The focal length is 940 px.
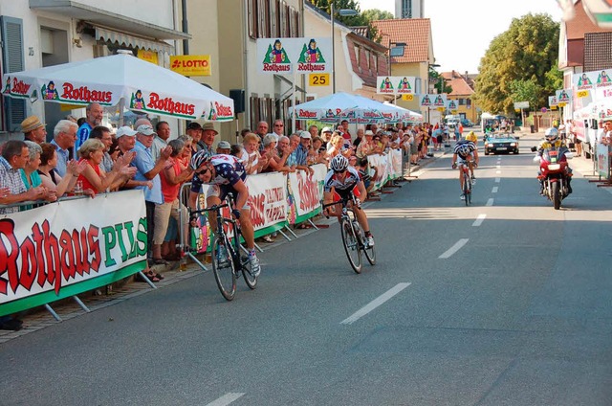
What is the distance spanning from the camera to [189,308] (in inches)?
398

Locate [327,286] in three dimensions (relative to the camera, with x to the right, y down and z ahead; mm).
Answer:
(258, 1004, 11281)

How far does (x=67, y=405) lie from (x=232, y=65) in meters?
27.4

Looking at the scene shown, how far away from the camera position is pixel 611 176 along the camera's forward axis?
93.7 ft

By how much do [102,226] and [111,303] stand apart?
0.88m

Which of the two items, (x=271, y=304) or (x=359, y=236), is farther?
(x=359, y=236)

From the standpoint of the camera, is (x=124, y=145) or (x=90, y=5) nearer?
(x=124, y=145)

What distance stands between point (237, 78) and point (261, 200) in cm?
1776

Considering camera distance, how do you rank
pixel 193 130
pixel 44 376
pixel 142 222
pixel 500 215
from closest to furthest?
pixel 44 376, pixel 142 222, pixel 193 130, pixel 500 215

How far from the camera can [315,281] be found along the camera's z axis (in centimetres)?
1180

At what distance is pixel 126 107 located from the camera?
1286 centimetres

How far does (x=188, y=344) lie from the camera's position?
823 centimetres

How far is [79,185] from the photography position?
11.0 m

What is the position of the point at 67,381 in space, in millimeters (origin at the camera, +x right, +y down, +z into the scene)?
(-1795, 1342, 7074)

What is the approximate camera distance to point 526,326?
858cm

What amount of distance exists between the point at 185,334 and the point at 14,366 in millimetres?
1614

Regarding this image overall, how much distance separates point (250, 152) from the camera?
603 inches

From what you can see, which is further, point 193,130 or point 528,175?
point 528,175

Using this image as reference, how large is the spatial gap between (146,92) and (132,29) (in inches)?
288

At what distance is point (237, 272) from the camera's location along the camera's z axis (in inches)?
428

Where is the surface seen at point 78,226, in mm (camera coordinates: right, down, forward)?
(-2472, 255, 10234)

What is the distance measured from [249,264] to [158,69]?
423cm

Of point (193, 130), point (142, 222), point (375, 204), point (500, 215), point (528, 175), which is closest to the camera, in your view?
point (142, 222)
